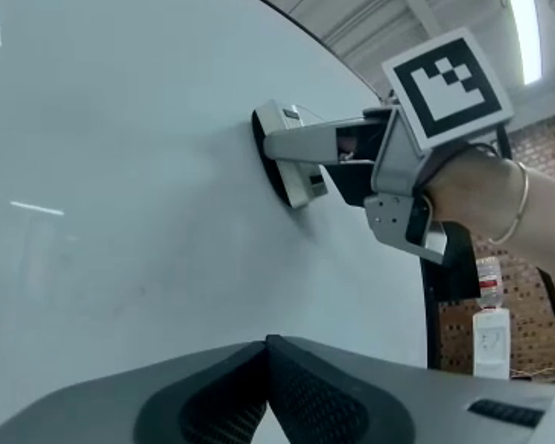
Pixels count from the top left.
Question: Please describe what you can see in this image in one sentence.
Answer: A hand wearing a grey gripper device with a black-and-white square marker holds an eraser against a large whiteboard, with a brick wall and a lit ceiling light at the right and another gripper's fingers at the bottom edge.

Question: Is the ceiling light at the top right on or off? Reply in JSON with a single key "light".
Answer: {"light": "on"}

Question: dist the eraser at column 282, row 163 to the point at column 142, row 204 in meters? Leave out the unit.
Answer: 0.127

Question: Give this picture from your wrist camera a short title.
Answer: Wiping a whiteboard with a gripper

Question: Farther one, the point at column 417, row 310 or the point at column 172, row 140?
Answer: point at column 417, row 310

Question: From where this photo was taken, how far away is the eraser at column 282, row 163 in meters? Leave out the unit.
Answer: 0.210

